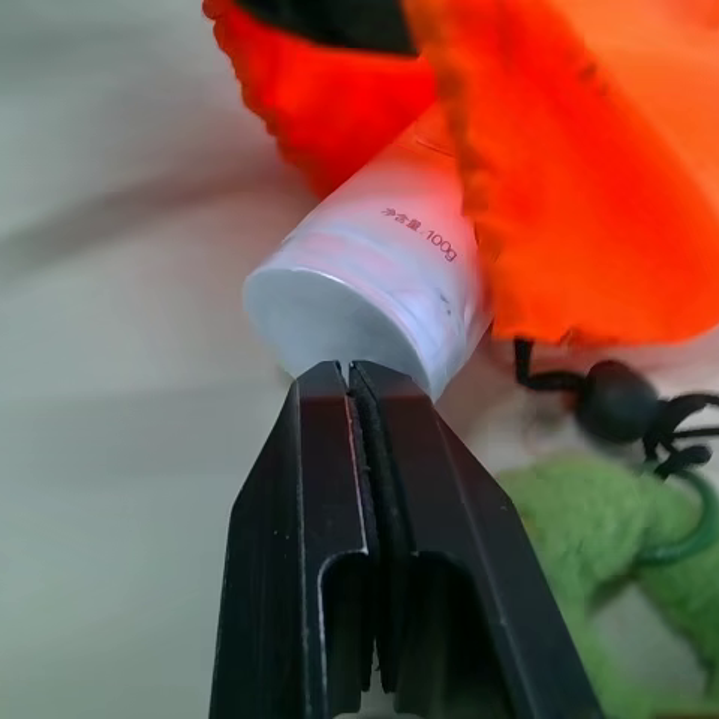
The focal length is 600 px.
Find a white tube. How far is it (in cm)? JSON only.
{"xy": [375, 277], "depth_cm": 10.2}
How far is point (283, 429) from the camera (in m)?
0.077
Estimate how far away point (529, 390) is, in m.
0.135
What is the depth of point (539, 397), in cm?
13.4
